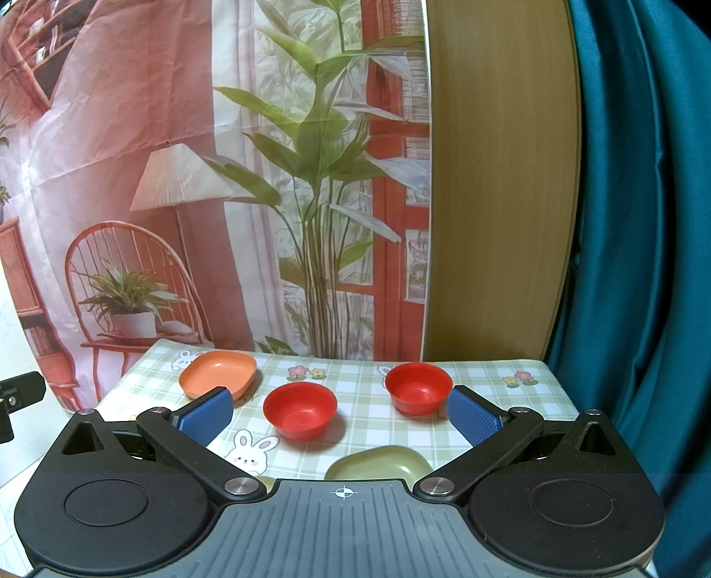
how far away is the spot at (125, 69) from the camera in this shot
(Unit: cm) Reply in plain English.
The depth of the spot at (125, 69) is 45.3 centimeters.
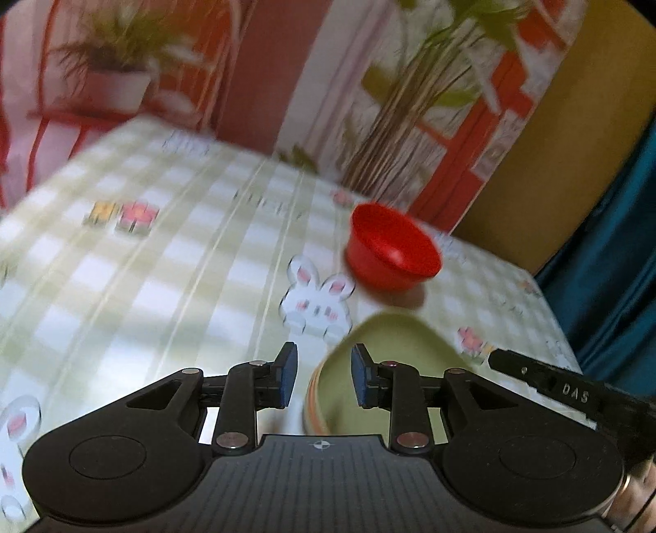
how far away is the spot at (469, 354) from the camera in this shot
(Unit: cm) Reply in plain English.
The depth of the spot at (469, 354) is 31.2 centimeters.
